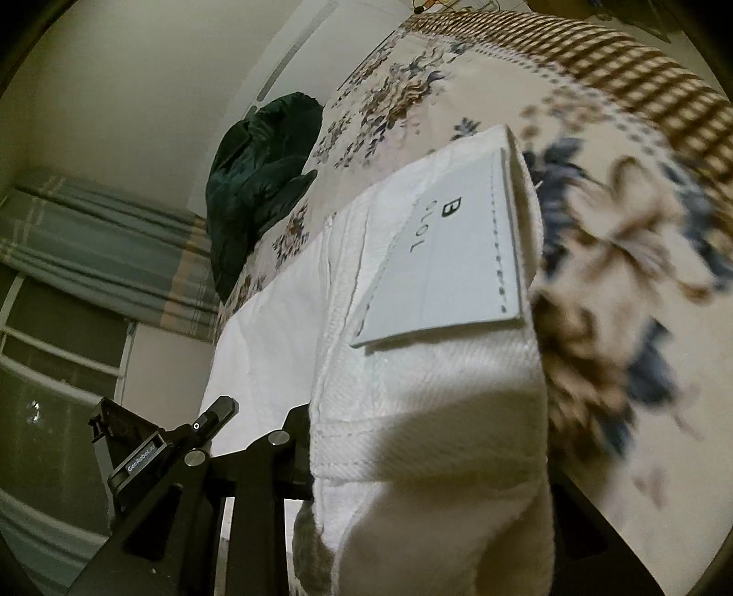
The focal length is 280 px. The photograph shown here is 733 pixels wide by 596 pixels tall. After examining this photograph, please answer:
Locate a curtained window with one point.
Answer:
[92,256]

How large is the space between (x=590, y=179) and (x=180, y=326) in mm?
2143

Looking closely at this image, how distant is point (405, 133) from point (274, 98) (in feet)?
4.919

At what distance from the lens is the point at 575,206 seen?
0.743 ft

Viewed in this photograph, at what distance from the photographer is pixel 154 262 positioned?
5.566ft

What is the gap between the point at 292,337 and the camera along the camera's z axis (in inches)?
8.18

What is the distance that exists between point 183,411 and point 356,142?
1.827m

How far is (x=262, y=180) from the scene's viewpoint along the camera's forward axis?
1090 millimetres

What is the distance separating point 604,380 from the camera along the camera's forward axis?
16.7 cm

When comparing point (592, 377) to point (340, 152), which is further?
point (340, 152)

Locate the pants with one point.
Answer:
[435, 366]

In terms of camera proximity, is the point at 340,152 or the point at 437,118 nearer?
the point at 437,118

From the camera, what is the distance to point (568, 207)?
232mm

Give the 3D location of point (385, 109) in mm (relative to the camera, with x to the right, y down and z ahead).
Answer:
(57, -603, 683)

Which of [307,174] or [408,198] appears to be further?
[307,174]

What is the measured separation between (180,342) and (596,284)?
2.165 meters

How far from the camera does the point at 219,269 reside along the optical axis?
4.722ft

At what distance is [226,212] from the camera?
1.143 meters

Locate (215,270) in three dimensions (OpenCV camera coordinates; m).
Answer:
(-0.894, -0.247, 1.498)
